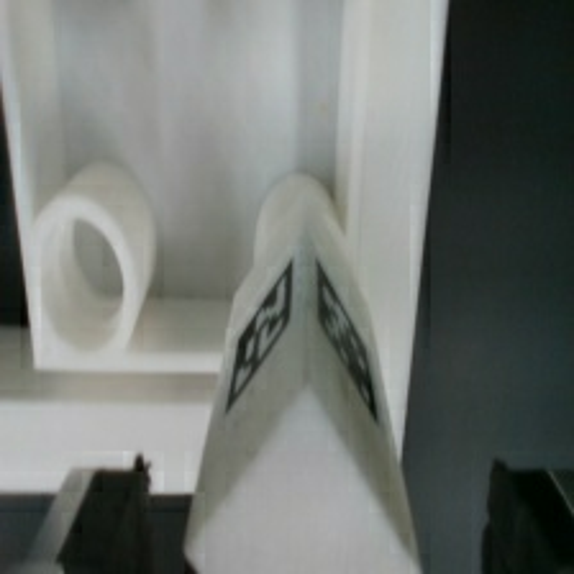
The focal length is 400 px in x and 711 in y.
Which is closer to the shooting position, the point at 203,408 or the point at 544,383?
the point at 203,408

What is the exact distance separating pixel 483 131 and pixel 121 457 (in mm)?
145

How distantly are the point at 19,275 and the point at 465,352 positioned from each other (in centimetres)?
17.6

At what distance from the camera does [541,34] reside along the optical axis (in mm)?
145

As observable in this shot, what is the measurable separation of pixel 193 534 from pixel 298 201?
0.253 feet

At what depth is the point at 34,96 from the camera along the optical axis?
12.2 centimetres

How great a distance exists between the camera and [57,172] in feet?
0.449

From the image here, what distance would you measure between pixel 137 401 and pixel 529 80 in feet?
0.503

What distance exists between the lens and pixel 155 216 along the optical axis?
14.8 centimetres

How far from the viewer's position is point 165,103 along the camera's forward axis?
5.50 inches

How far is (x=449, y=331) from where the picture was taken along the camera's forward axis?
16.9 centimetres

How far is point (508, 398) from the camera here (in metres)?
0.178

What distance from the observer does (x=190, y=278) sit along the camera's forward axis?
0.507ft

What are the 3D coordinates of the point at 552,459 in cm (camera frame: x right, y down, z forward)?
(12.1, 4.6, 18.8)

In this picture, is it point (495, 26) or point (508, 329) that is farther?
point (508, 329)

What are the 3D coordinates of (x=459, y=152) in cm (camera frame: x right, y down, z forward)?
(6.3, -2.7, 15.2)

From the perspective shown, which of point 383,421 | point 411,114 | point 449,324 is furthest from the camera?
point 449,324

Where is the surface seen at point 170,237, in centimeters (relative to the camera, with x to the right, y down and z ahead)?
(-4.5, -1.0, 15.0)

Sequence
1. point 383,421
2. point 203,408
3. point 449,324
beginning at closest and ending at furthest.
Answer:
point 383,421
point 203,408
point 449,324

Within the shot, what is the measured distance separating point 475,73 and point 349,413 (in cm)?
10.5

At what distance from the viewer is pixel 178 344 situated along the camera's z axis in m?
0.140

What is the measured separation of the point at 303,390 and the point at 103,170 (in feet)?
0.337

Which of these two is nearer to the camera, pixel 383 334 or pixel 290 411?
pixel 290 411
